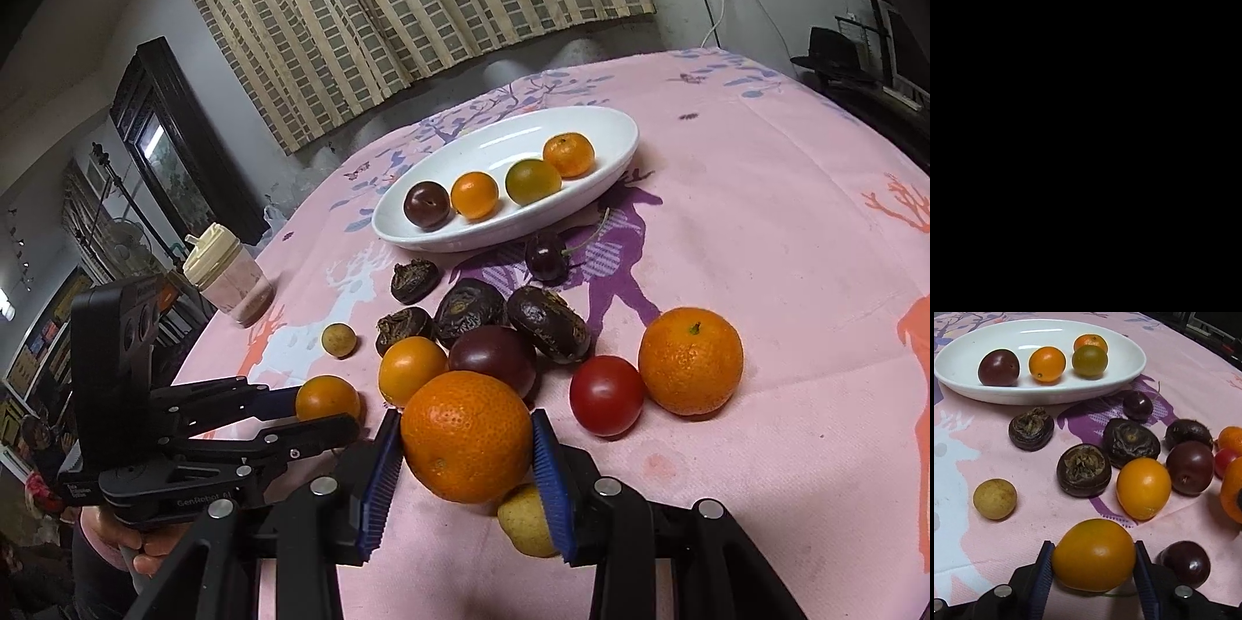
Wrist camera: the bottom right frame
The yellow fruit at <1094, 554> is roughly 39 millimetres across.
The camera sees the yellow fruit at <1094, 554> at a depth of 98 millimetres.
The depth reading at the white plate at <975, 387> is 156 millimetres.
